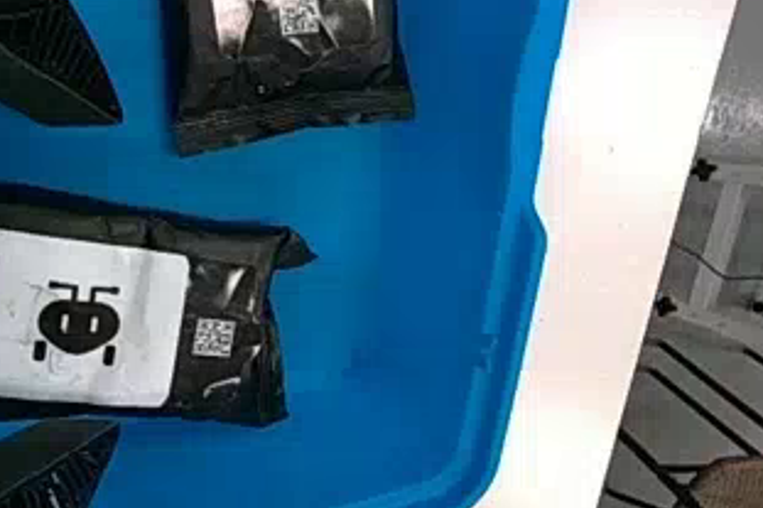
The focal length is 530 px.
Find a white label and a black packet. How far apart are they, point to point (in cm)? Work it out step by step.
White label: pixel (74, 303), depth ≈ 17.4 cm
Black packet: pixel (13, 320), depth ≈ 16.9 cm
Offset across the image ≈ 1.8 cm
Depth offset = 17.4 - 16.9 = 0.5 cm
Total distance = √(offset across the image² + depth offset²) = √(1.8² + 0.5²) = 1.9 cm
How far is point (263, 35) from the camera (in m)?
0.175
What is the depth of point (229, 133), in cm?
18.6
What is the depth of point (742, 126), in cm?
153.0
